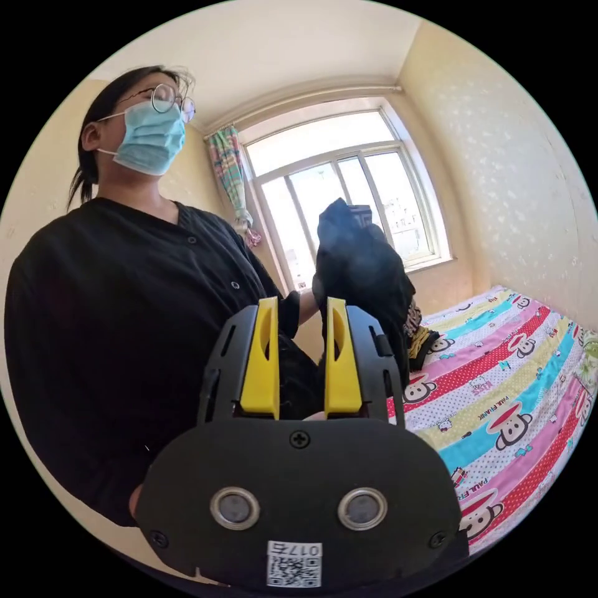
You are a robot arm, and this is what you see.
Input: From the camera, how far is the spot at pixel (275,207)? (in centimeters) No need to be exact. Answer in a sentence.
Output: Measured from the camera, the spot at pixel (275,207) is 157 centimeters away.
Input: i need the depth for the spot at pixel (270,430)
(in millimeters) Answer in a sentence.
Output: The estimated depth of the spot at pixel (270,430) from the camera is 46 millimeters.
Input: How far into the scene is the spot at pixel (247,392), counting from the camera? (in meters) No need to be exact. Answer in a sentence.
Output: The spot at pixel (247,392) lies at roughly 0.06 meters from the camera.
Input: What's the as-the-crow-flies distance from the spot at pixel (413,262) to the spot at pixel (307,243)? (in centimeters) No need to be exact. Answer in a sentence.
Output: The spot at pixel (307,243) lies at a distance from the spot at pixel (413,262) of about 104 centimeters.
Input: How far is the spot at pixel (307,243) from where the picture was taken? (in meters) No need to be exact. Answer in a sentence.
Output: The camera sees the spot at pixel (307,243) at a depth of 1.59 meters.
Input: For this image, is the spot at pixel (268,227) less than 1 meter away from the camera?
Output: No
